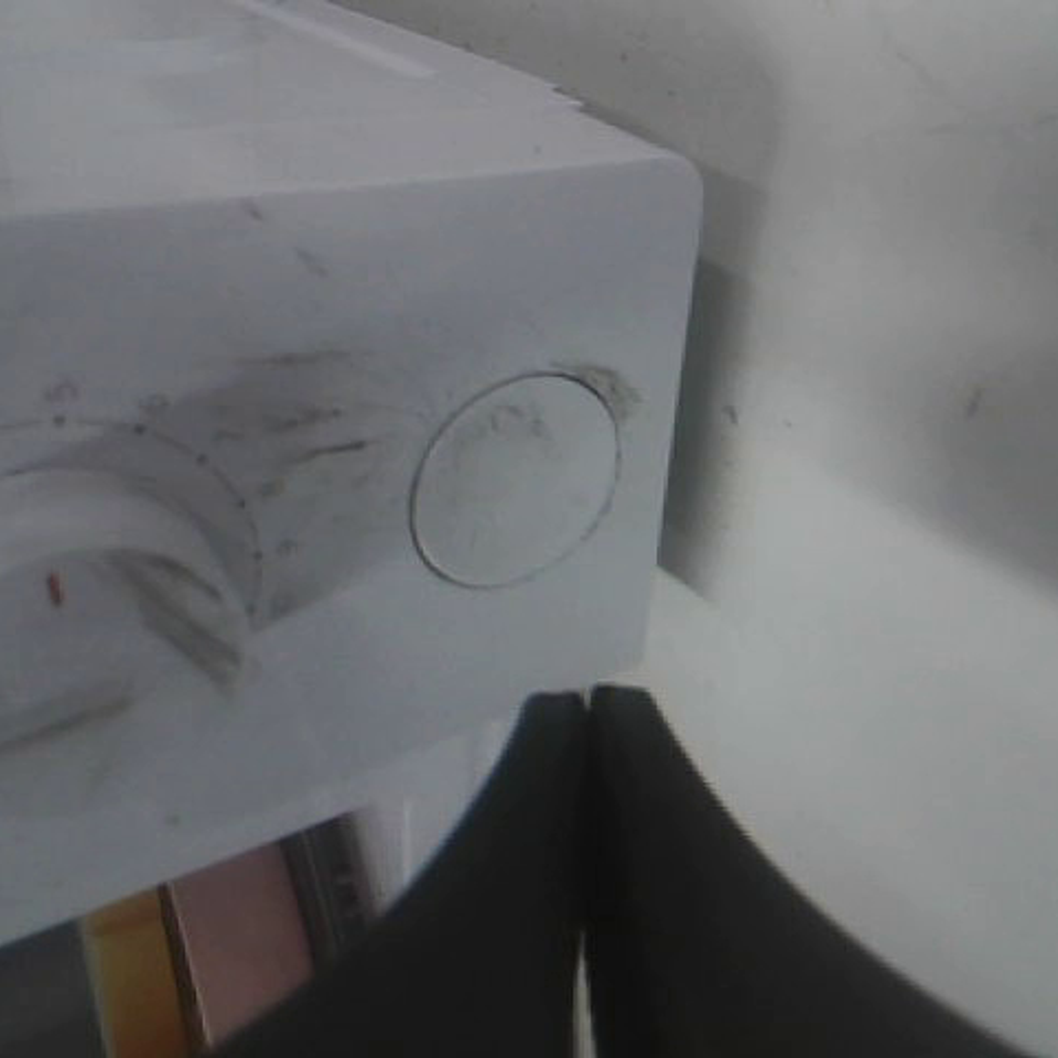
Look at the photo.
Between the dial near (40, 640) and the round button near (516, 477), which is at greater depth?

round button

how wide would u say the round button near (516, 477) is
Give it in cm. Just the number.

3.4

